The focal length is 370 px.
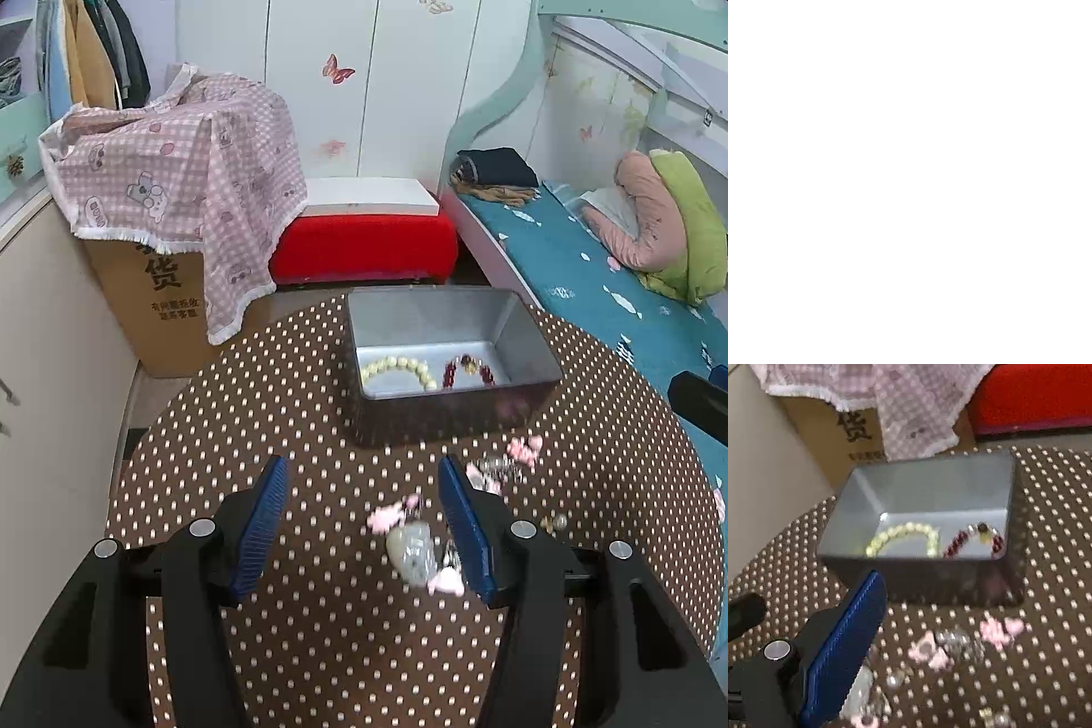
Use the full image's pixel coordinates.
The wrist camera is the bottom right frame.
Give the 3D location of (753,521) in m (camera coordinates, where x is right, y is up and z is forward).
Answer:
(-0.460, 0.053, 1.021)

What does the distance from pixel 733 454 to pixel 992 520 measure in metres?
0.863

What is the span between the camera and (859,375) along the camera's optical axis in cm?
82.4

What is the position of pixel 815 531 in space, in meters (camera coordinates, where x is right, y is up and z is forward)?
(-0.104, 0.012, 0.401)

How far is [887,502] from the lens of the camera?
353 mm

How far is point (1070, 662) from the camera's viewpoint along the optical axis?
0.226 meters

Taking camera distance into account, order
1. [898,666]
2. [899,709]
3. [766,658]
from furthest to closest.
[898,666]
[899,709]
[766,658]

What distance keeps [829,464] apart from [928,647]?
3.492ft

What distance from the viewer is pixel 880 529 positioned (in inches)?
14.18

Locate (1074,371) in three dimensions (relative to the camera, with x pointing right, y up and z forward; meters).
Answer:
(0.537, 0.585, 1.062)

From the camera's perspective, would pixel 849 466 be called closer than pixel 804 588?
No

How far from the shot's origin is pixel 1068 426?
4.140 ft

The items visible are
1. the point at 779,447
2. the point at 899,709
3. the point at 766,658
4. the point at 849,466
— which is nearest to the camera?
the point at 766,658

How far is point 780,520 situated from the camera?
112.4cm

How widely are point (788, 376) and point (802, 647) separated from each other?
1011mm

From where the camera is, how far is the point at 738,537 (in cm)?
97.0

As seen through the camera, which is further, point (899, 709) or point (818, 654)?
point (899, 709)

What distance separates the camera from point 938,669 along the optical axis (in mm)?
261

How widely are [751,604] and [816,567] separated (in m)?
0.178

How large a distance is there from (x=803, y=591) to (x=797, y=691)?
29.1cm

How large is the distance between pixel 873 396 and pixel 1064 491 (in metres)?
0.681

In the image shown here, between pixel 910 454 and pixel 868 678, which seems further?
pixel 910 454

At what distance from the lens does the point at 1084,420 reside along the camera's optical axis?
47.81 inches
